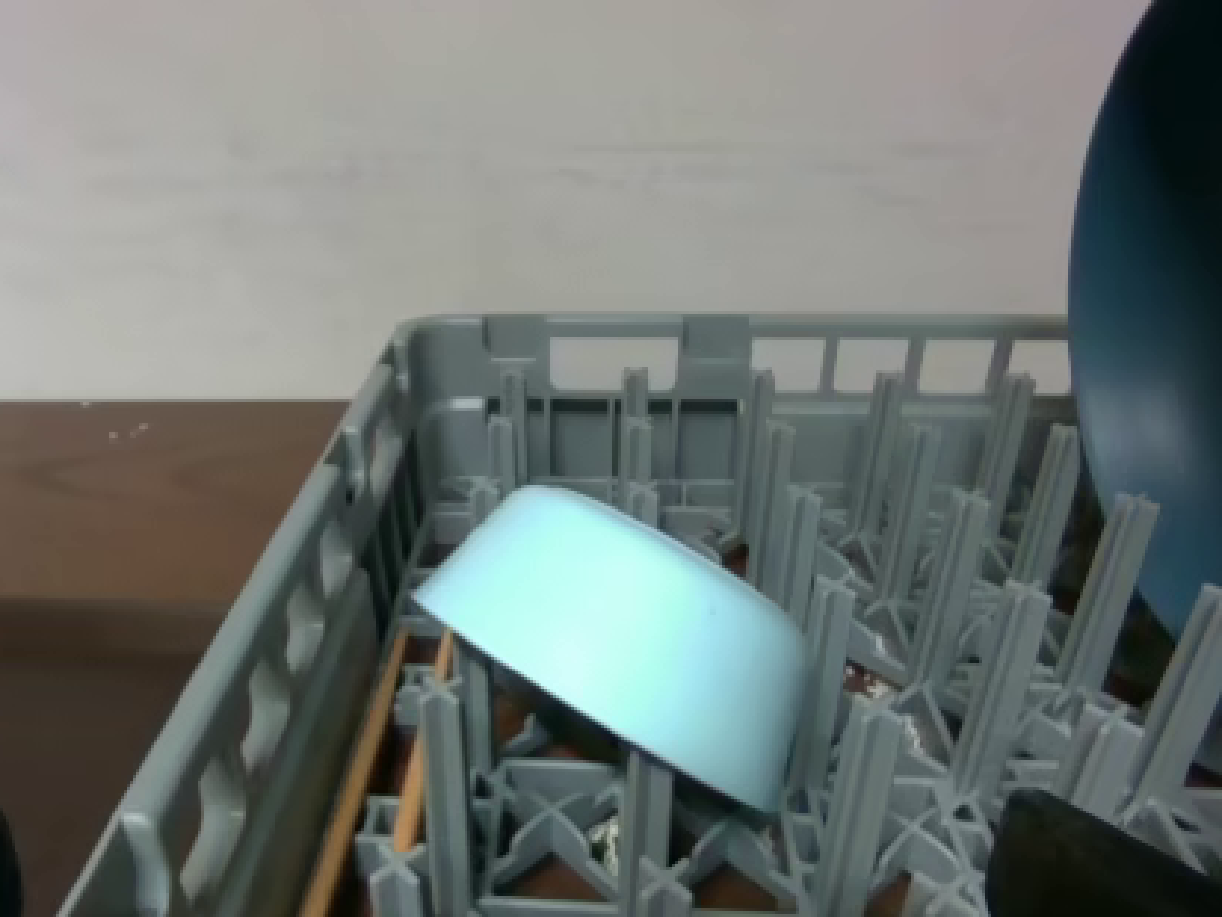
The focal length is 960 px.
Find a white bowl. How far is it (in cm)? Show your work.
Pixel: (566, 590)
Edges: (472, 534), (795, 727)
Size in pixels = √((795 - 472)² + (727 - 534)²) = 376 px
True size ≈ 9.9 cm
Distance = focal length × true size / size in pixels = 960 × 9.9 / 376 = 25.3 cm
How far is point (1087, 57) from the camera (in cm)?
50.3
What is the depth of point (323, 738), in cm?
29.9
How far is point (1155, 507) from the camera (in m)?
0.303
